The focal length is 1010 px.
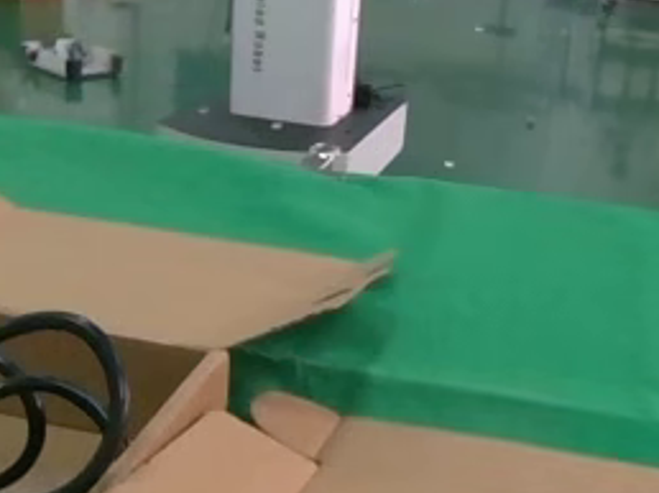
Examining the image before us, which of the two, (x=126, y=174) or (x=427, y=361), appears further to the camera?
(x=126, y=174)

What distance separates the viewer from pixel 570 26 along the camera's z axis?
17.342 ft

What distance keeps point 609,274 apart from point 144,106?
3.250 meters

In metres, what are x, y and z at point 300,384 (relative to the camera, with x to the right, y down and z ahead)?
(-0.013, 0.068, 0.517)

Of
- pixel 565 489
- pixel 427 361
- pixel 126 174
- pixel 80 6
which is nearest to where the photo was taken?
pixel 565 489

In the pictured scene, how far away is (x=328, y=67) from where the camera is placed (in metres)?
2.668

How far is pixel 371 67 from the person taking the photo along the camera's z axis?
4.331 m

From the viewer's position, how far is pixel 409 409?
1.641 ft

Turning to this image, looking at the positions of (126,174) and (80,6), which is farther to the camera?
(80,6)

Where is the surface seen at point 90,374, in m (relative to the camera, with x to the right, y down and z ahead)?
(-0.103, 0.055, 0.461)

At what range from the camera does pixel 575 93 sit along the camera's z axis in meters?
4.161

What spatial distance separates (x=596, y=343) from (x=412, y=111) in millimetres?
3321

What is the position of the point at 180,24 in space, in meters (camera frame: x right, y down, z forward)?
(-0.714, -1.081, 4.898)

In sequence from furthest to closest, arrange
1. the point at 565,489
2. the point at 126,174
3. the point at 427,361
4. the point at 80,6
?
1. the point at 80,6
2. the point at 126,174
3. the point at 427,361
4. the point at 565,489

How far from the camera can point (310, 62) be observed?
8.756 feet

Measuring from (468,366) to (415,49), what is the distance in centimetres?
424.0

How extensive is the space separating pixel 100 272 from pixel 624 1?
5.902 meters

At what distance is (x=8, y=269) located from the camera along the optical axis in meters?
0.567

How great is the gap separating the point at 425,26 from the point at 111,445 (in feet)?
16.044

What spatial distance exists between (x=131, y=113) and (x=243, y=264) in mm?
3123

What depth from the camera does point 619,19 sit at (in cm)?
555.1

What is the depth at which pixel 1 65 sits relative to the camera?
4121 millimetres
